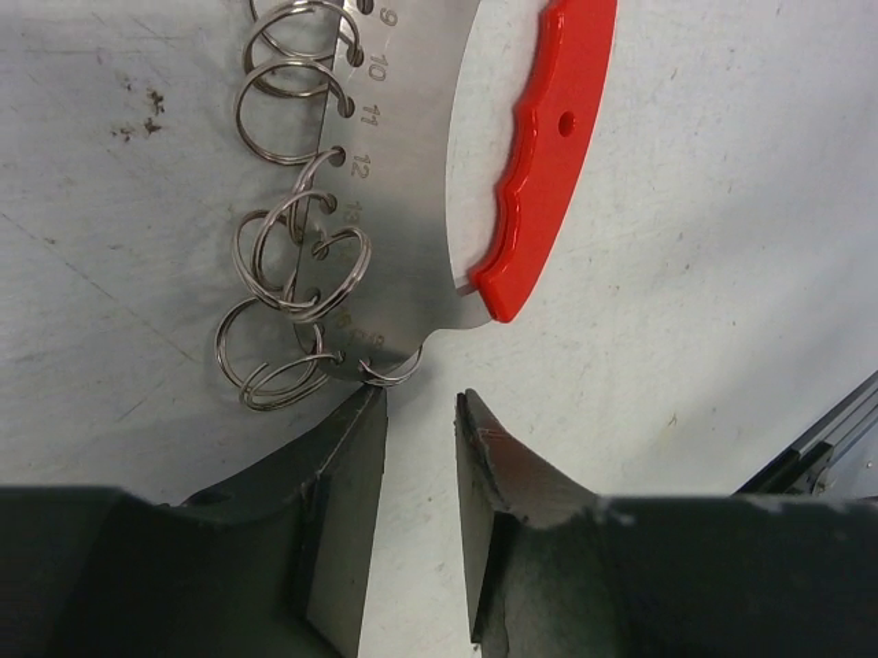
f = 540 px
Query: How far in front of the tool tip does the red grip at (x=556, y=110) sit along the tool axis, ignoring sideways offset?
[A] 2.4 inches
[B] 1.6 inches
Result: A
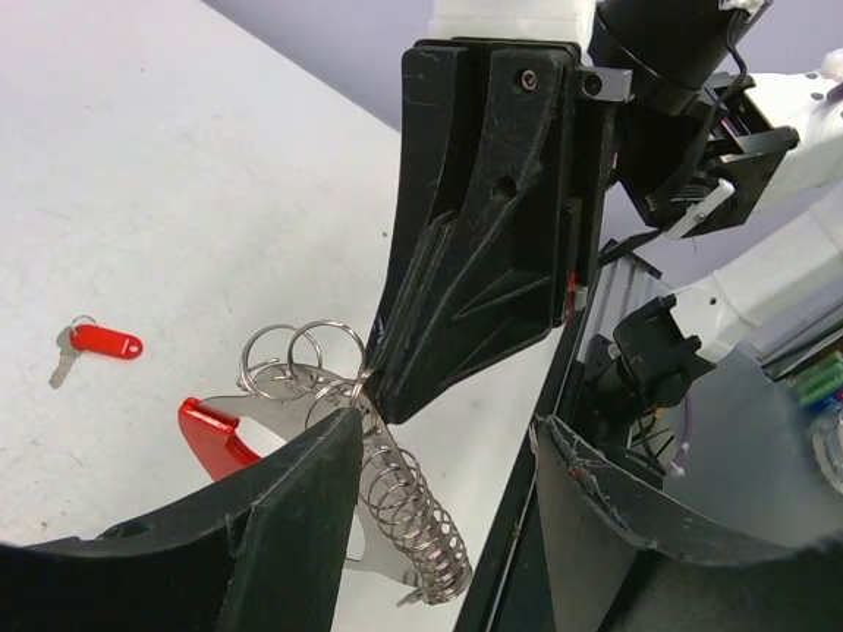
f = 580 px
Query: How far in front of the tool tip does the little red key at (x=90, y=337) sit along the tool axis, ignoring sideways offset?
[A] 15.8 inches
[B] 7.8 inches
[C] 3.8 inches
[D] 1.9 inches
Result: B
